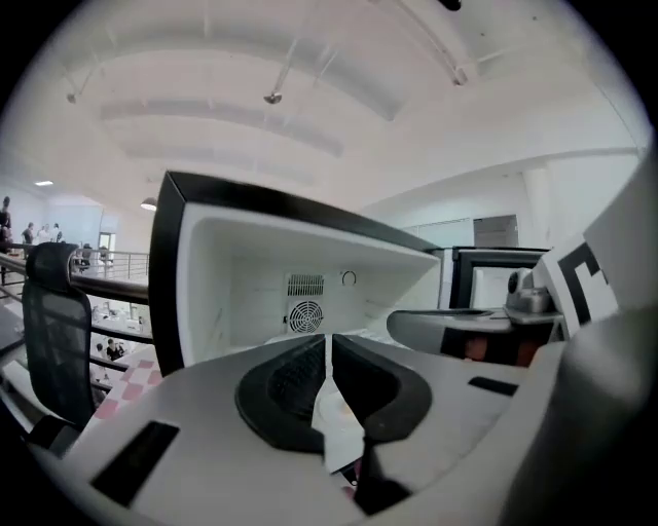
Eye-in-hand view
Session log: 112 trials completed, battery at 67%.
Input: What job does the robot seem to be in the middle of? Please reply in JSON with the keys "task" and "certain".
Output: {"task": "working in front of an open, white-lined box-like appliance, perhaps to put something in or take something out", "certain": false}
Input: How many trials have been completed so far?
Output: 112 trials
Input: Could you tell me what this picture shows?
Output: A wide-angle view over a gripper with black fingers, facing an open white-lined box with a dark frame, in a bright white hall with a mesh-backed chair and railing on the left and people in the distance.
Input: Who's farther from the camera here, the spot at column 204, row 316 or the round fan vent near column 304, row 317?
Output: the round fan vent near column 304, row 317
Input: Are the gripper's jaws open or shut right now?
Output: They are slightly open, with a gap showing between the two black fingers.
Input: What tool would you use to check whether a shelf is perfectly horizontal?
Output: A spirit level
